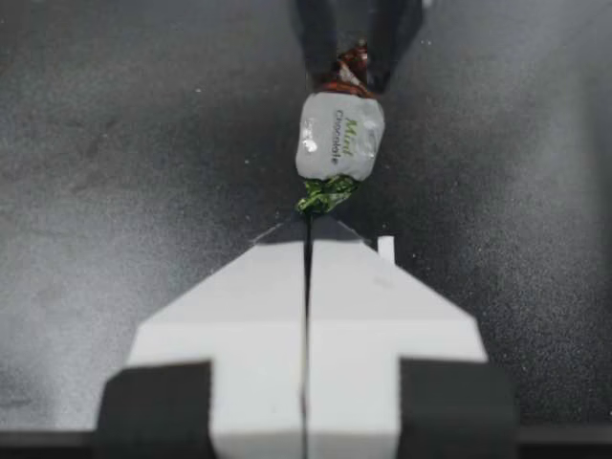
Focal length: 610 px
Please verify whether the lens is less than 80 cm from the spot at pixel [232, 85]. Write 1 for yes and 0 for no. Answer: 1
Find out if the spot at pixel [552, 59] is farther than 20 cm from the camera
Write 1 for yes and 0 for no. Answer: 1
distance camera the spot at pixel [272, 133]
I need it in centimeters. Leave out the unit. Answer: 39.6
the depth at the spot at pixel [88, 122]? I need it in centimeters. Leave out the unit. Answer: 40.8
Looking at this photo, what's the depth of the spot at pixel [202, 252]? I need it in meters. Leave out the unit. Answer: 0.364
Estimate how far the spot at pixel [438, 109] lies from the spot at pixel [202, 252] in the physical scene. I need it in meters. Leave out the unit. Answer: 0.177
